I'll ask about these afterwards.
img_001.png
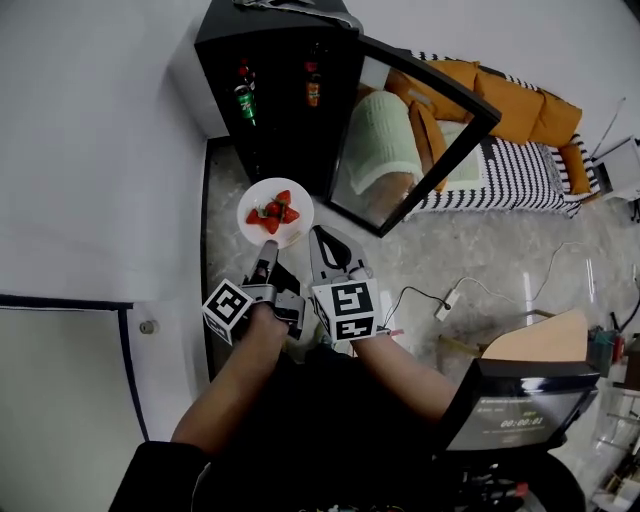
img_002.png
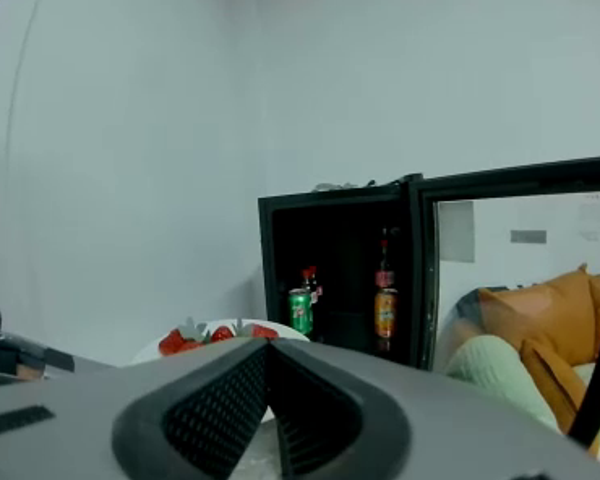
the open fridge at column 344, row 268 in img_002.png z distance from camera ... 75.6 cm
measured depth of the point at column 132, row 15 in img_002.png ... 48.4 cm
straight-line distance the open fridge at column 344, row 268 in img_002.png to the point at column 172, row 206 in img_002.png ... 57.4 cm
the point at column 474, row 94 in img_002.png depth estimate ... 71.9 cm
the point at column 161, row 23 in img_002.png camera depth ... 58.6 cm
